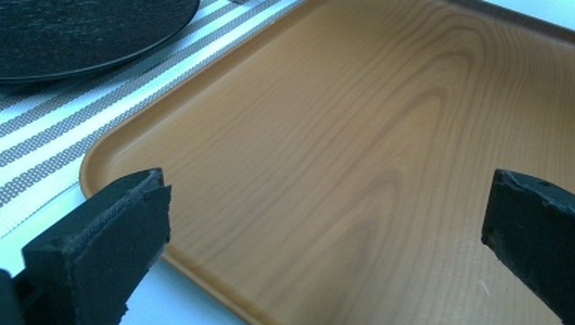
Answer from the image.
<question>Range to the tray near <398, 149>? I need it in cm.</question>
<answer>20.3 centimetres</answer>
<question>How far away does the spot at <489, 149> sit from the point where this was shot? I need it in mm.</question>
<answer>209 millimetres</answer>
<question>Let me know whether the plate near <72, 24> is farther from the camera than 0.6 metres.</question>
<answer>no</answer>
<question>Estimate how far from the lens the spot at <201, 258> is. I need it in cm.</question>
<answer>15.2 centimetres</answer>
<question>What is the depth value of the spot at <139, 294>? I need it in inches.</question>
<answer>5.5 inches</answer>
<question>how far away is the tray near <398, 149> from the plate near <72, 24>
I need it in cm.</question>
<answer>26.4 centimetres</answer>
